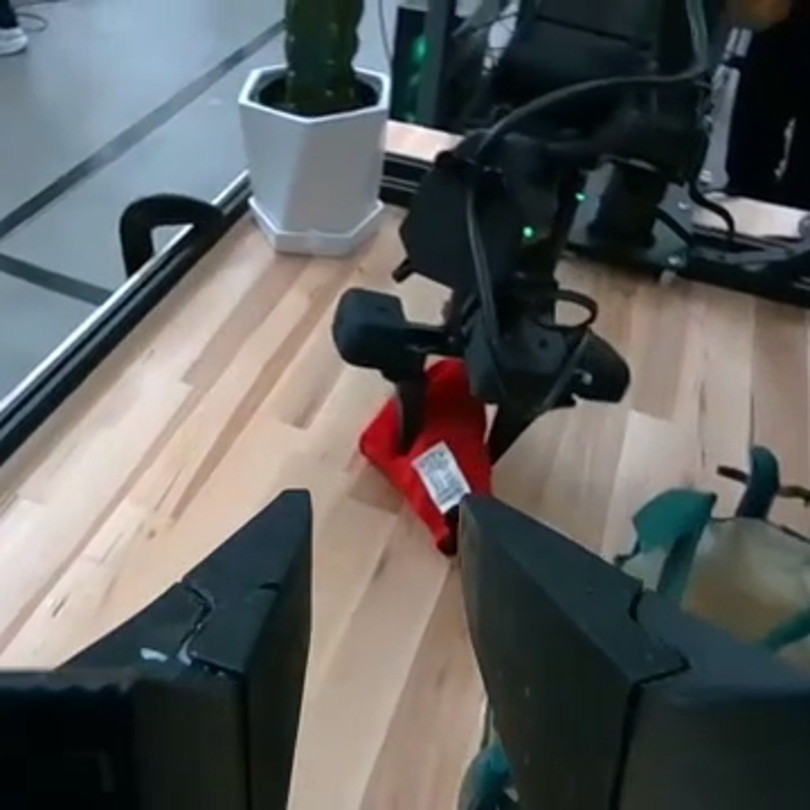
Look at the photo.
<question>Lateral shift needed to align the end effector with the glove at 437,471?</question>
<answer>6.4cm to the right</answer>
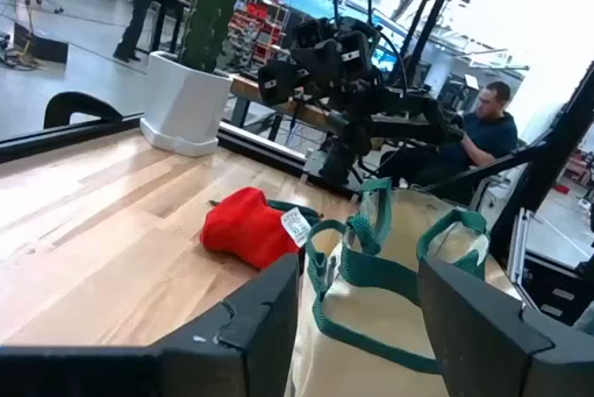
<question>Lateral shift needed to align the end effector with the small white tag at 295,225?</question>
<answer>4.2cm to the left</answer>
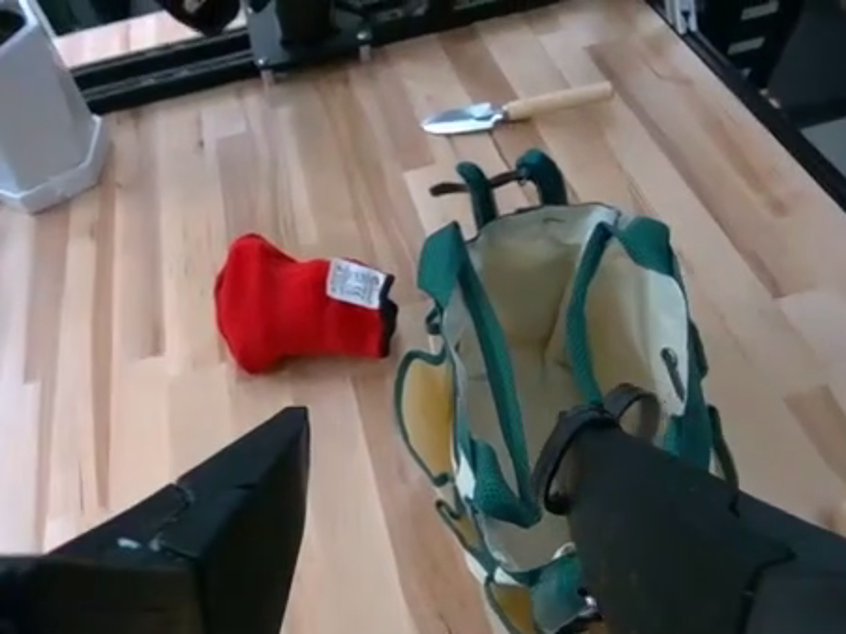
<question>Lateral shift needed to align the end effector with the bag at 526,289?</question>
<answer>6.5cm to the right</answer>
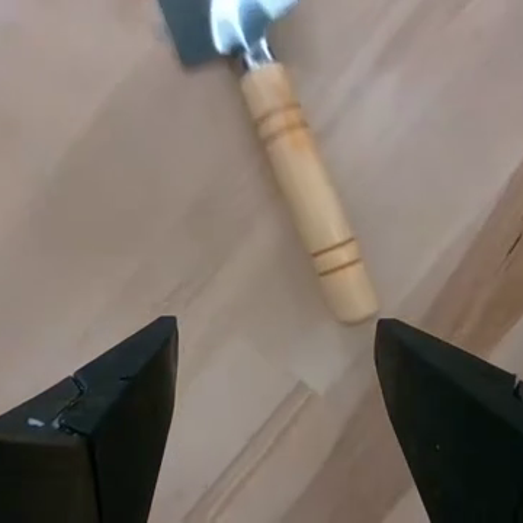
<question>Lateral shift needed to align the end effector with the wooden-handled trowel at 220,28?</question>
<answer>1.5cm to the left</answer>
